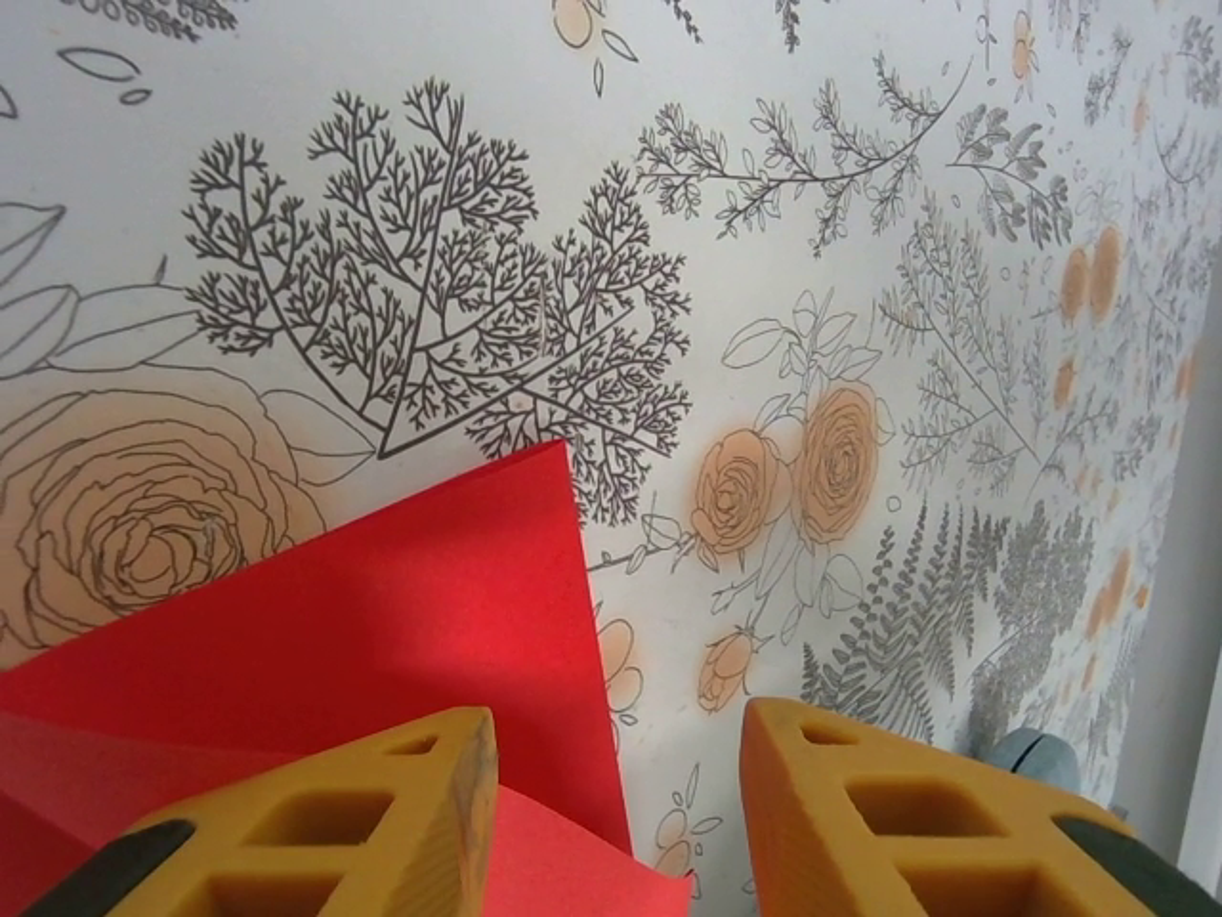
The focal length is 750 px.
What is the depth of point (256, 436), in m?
0.087
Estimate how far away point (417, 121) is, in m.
0.094
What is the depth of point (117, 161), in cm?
7.3
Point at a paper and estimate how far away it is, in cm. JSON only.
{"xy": [447, 600], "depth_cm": 10.7}
